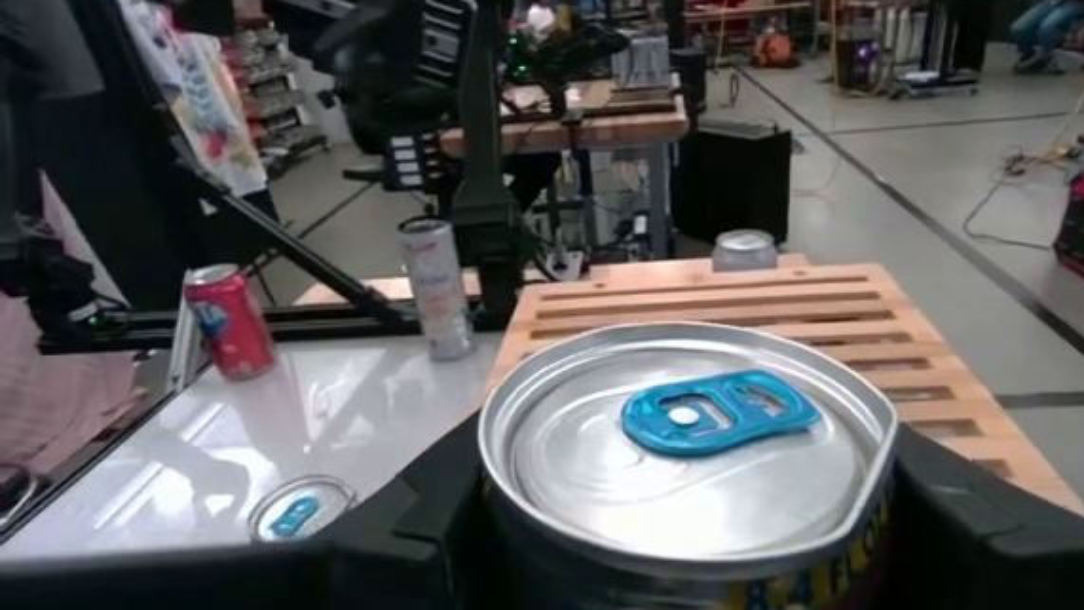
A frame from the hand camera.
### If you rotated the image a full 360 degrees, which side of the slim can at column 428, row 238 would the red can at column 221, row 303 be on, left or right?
Left

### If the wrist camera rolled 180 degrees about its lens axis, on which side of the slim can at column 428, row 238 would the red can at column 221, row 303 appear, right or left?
Right

